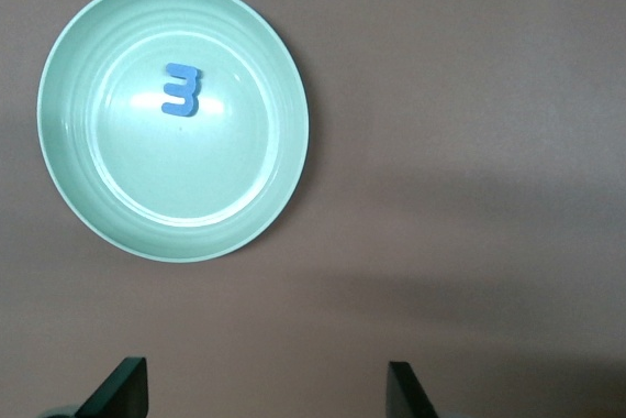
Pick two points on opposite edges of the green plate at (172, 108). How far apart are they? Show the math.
Real span ≈ 19.8 cm
Edges: (37, 119), (308, 119)
Span in the image = 308 − 37 = 271 px
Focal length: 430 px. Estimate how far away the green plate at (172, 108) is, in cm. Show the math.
Depth = focal length × real span / span in the image = 430 × 19.8 / 271 = 31.4 cm
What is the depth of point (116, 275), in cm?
35.8
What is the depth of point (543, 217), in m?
0.328
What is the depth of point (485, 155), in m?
0.321
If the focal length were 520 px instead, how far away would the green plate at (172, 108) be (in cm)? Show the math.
Depth = focal length × real span / span in the image = 520 × 19.8 / 271 = 38.0 cm
